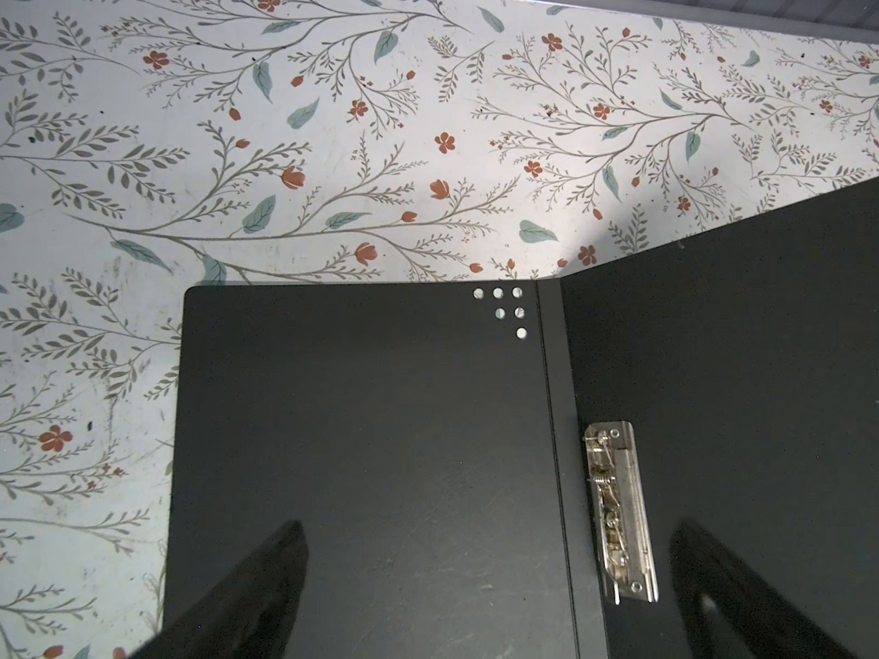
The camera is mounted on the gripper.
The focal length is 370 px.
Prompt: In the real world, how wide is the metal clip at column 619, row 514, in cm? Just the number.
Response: 3.5

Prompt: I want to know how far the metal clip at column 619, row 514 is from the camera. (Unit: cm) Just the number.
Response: 23.8

